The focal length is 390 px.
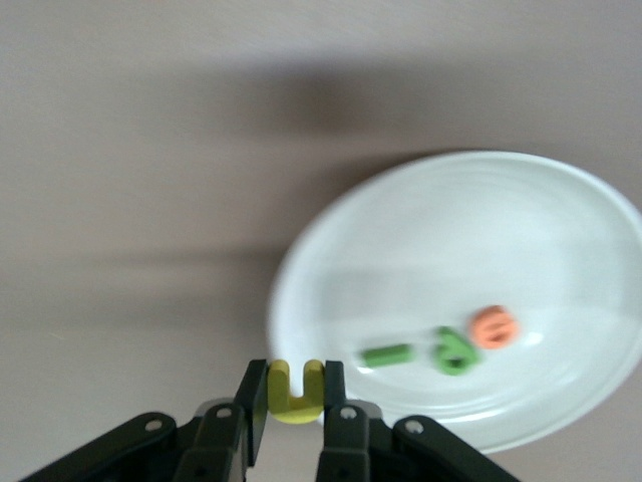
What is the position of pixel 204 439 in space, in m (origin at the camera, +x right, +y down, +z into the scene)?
(-0.033, 0.054, 0.105)

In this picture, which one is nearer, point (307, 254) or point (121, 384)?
point (307, 254)

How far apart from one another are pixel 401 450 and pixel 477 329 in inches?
5.40

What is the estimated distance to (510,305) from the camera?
0.222 m

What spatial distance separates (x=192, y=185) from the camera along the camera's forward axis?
0.663 ft

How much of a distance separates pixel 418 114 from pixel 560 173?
0.224ft

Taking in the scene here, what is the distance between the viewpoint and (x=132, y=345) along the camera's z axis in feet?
0.827

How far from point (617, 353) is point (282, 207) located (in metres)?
0.201

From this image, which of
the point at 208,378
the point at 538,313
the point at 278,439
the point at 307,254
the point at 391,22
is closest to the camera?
the point at 391,22

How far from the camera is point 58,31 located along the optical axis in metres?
0.173

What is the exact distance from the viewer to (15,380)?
0.886 feet

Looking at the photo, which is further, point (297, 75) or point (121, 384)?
point (121, 384)

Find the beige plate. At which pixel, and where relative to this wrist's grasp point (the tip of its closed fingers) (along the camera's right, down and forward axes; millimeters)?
[451, 241], offset (79, -60, 42)

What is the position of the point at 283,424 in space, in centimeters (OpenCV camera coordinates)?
(-2.9, 13.0, 27.8)

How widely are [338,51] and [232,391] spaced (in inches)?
8.68

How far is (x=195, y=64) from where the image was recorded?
0.580 ft

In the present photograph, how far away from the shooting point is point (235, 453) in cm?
9.6

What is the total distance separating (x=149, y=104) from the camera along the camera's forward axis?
0.185 meters
